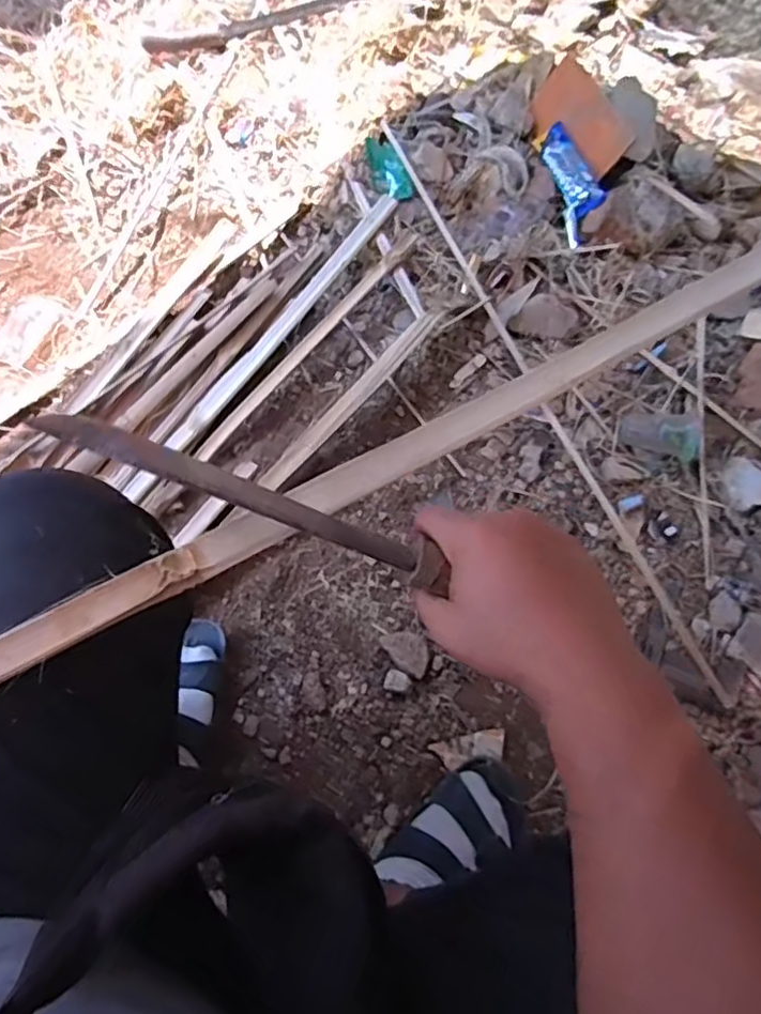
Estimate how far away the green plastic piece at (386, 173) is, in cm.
102.0
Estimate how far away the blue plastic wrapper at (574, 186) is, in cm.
97.2
